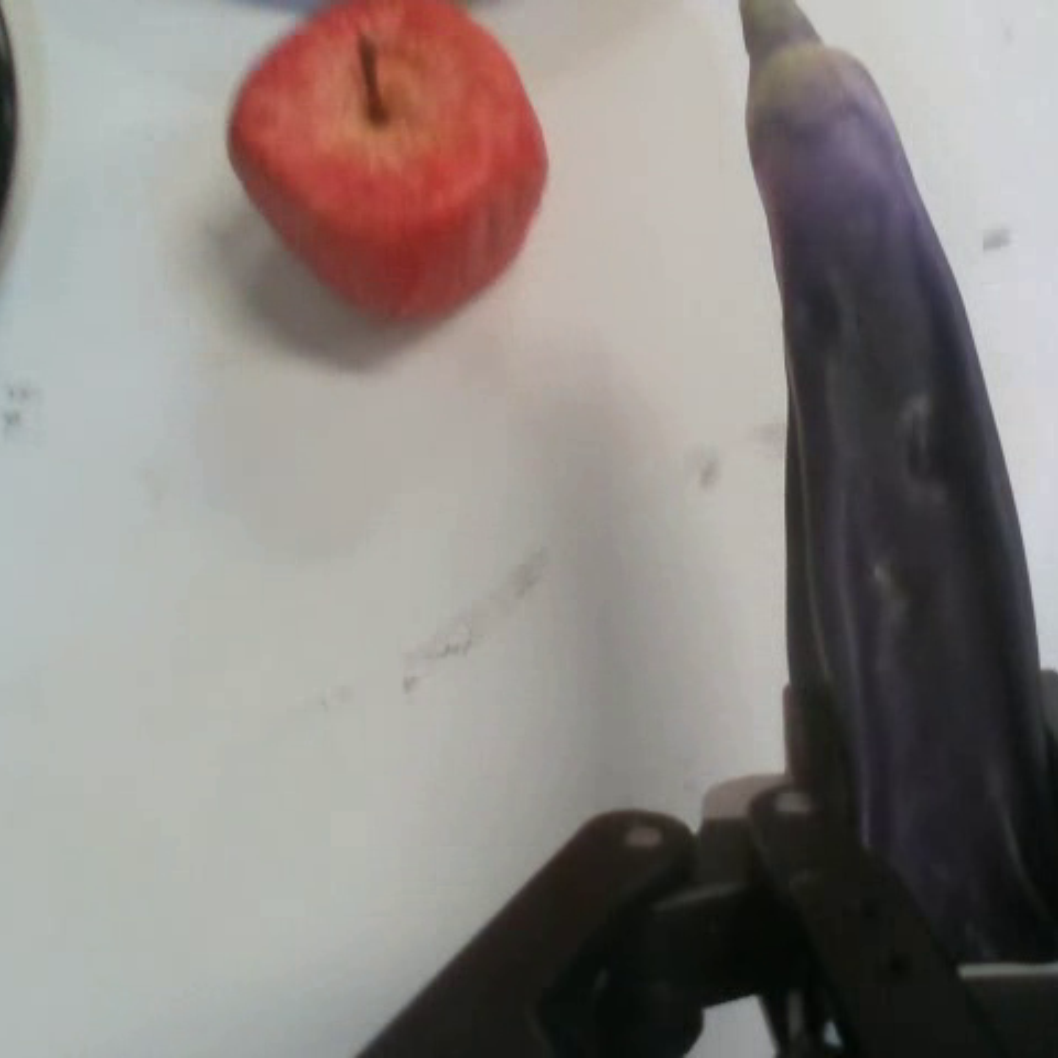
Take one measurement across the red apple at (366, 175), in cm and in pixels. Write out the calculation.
True span ≈ 6.8 cm
Opposite edges: (283, 239), (514, 65)
Span in pixels = sqrt((514 - 283)^2 + (239 - 65)^2) = 289 px
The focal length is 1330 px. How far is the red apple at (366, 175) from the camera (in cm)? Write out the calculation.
Depth = focal length * true span / span in pixels = 1330 * 6.8 / 289 = 31.3 cm
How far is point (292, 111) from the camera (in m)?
0.30
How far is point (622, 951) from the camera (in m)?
0.12
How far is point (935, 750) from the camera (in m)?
0.16
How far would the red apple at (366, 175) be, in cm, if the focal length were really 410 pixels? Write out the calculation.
Depth = focal length * true span / span in pixels = 410 * 6.8 / 289 = 9.6 cm
